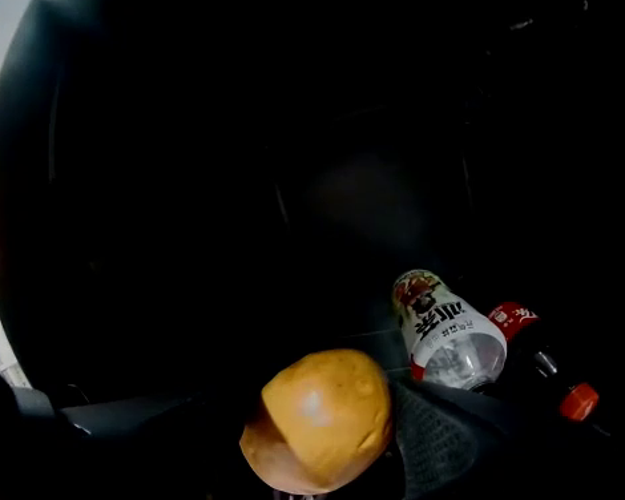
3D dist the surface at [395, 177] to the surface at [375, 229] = 8 cm
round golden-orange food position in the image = [317, 418]
